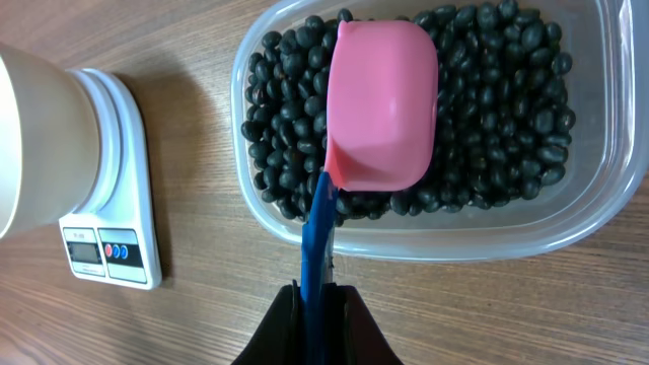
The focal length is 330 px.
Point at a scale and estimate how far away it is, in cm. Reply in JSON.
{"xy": [106, 228], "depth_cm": 32.5}
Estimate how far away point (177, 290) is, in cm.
31.5
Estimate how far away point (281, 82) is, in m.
0.150
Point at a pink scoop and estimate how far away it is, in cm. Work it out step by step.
Position in the image: (381, 99)
Endpoints: (377, 189), (386, 21)
Span in the image = sqrt((386 - 377)^2 + (189 - 21)^2) = 168 px
Real span ≈ 6.3 cm
Depth = focal length * real span / span in the image = 330 * 6.3 / 168 = 12.4 cm
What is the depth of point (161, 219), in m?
0.318
